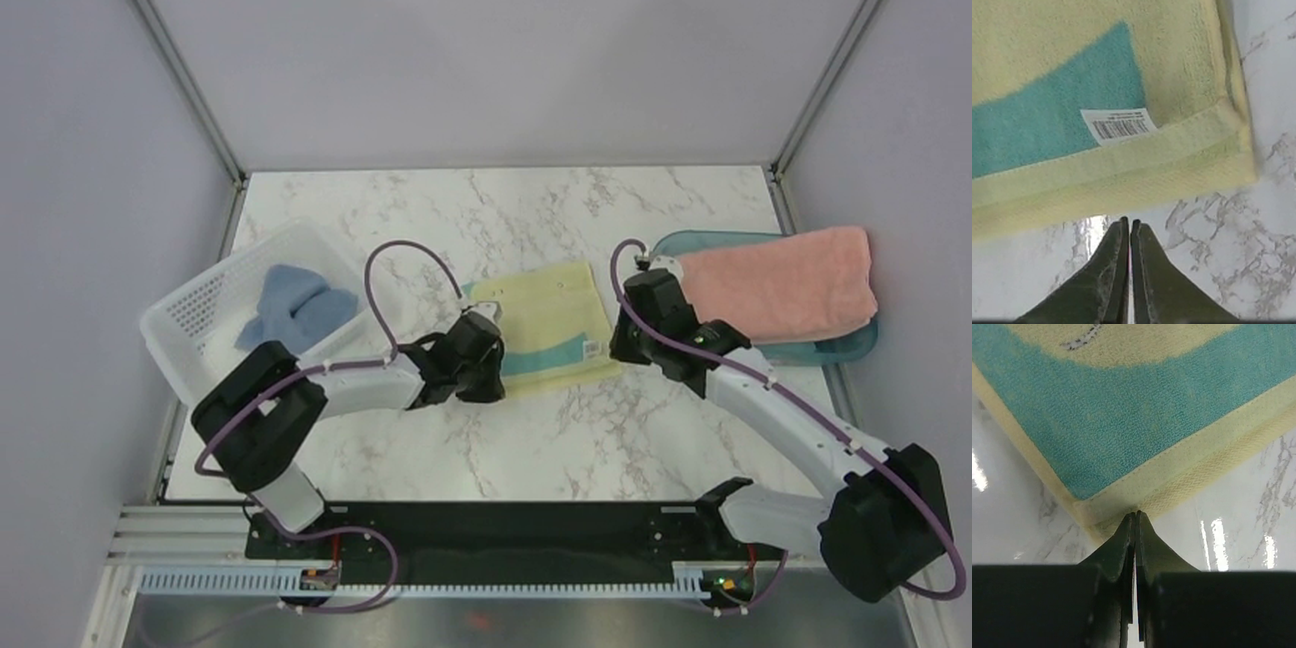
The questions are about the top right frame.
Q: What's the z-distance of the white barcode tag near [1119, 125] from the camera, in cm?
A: 25.4
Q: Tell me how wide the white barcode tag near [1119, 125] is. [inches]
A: 0.6
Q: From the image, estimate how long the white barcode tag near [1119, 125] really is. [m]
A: 0.036
